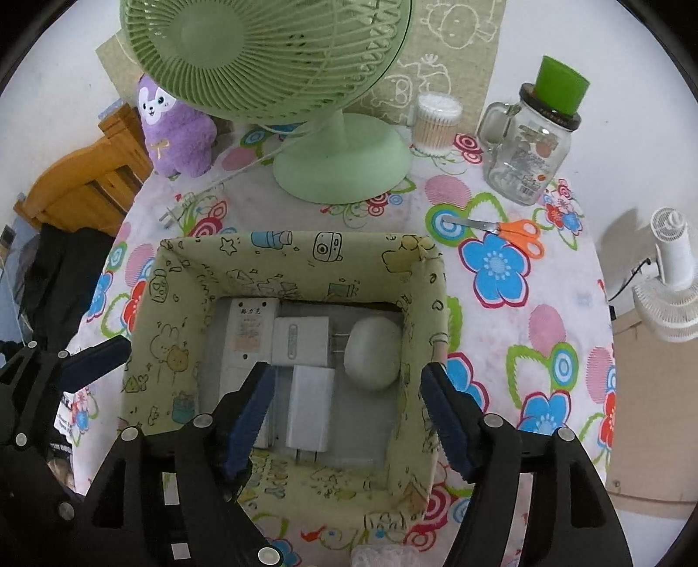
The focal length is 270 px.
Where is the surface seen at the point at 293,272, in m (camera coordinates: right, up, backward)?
(-0.036, 0.017, -0.177)

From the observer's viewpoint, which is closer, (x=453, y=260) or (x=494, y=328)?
(x=494, y=328)

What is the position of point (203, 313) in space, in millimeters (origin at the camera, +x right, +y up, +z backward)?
(-126, -13, -212)

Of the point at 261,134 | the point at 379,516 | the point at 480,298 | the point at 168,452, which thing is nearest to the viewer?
the point at 168,452

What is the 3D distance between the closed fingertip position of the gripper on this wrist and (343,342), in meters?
0.089

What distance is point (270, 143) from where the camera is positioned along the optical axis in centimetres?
33.4

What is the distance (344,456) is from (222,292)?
173 mm

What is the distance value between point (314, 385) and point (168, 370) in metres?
0.115

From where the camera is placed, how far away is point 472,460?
6.1cm

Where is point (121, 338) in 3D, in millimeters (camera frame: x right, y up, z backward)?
(-135, -24, -118)

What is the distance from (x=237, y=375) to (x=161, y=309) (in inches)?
3.06

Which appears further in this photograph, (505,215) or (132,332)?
(505,215)

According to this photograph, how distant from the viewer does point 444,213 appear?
0.268 m

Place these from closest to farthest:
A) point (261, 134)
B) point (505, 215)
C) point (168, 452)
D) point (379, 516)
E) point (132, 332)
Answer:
point (168, 452)
point (379, 516)
point (132, 332)
point (505, 215)
point (261, 134)

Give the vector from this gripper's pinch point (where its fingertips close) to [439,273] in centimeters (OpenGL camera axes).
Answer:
(4.8, 5.0, -0.8)

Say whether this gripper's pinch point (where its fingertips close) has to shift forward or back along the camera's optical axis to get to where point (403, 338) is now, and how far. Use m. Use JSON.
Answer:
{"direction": "forward", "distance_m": 0.062}

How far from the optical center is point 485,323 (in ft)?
0.727

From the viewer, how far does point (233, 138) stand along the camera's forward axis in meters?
0.353

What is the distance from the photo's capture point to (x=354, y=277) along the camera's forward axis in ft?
0.574

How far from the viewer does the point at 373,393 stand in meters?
0.201

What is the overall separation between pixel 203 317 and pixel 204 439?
172 millimetres

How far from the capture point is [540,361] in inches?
7.99

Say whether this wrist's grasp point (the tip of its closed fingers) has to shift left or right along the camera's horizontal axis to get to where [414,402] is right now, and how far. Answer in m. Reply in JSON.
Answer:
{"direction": "right", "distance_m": 0.036}

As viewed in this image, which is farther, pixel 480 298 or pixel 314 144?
pixel 314 144

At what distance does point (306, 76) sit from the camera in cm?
11.6

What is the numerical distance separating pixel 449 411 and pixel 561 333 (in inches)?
8.93

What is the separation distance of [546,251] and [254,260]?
11.87 inches
